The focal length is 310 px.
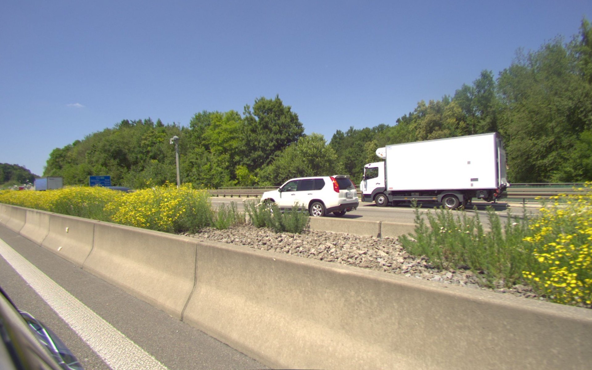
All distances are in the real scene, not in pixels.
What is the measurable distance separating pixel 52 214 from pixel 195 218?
513cm

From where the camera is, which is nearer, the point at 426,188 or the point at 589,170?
the point at 426,188

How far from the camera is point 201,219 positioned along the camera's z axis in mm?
5713

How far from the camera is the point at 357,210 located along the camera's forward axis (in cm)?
1087

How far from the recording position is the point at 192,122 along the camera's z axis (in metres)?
68.8

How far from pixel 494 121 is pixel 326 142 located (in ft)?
113

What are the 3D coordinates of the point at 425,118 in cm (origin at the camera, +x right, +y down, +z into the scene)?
(2365, -1127, 5427)

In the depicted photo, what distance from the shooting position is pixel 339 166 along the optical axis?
3113 centimetres

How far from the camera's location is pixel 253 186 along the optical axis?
38594 millimetres

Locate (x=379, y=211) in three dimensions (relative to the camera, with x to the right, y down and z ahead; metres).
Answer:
(2.99, 0.92, 10.42)

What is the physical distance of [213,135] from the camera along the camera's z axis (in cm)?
5470

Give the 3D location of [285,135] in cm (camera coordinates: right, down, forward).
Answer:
(-73, -543, 3575)

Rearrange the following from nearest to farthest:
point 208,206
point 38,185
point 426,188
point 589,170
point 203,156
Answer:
point 208,206, point 426,188, point 589,170, point 203,156, point 38,185

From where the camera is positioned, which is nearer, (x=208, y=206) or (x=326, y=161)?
(x=208, y=206)

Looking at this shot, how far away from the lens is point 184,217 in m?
5.55

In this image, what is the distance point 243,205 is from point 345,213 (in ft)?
19.5

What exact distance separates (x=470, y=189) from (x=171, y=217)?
13.9 m

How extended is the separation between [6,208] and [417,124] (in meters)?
61.2

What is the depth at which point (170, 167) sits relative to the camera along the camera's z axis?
221ft

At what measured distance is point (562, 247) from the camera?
2.41 metres

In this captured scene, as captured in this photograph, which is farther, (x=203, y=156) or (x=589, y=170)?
(x=203, y=156)

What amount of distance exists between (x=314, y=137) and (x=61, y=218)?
2609cm

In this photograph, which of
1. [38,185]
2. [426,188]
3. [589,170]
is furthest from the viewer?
[38,185]
